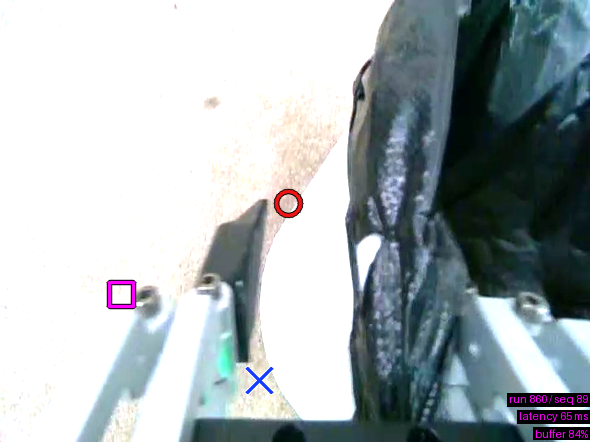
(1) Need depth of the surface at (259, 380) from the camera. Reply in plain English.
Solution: The image puts the surface at (259, 380) at a depth of 12.6 inches.
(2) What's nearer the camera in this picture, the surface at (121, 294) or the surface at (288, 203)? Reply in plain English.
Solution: In this photo, of the surface at (121, 294) and the surface at (288, 203), the one closer to the camera is the surface at (121, 294).
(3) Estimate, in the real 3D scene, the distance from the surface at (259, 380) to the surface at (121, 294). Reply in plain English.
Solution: Between the surface at (259, 380) and the surface at (121, 294), the distance is 6.1 inches.
